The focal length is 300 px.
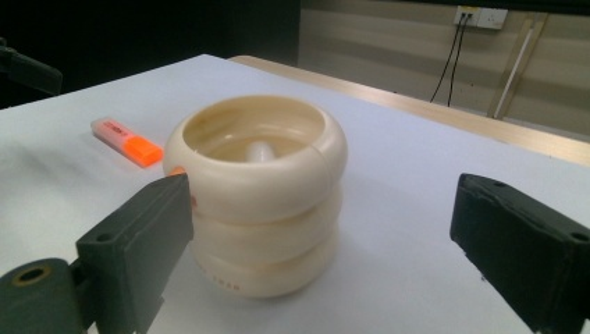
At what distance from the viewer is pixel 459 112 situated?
438 mm

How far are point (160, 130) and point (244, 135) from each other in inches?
7.91

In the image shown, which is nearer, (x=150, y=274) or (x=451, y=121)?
(x=150, y=274)

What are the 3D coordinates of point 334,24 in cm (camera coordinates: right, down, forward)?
(19.1, -67.7, 143.6)

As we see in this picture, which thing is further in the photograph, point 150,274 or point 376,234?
point 376,234

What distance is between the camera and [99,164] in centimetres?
30.8

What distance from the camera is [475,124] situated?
1.334 feet

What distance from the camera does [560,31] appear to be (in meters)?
1.041

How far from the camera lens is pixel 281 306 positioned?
0.184 metres

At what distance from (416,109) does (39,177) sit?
469 millimetres

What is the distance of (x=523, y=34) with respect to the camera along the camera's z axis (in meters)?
1.086

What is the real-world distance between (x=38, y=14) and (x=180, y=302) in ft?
2.276

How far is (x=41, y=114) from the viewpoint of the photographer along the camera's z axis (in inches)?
16.04

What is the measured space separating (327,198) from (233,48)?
0.971 m

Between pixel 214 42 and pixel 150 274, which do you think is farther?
pixel 214 42

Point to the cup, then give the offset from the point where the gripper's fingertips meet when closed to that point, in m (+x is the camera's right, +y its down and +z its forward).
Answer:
(258, 194), offset (-0.025, 0.006, 0.024)

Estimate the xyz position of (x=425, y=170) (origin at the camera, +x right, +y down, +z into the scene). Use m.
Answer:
(0.126, 0.004, 0.291)

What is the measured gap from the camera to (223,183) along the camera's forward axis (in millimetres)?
135
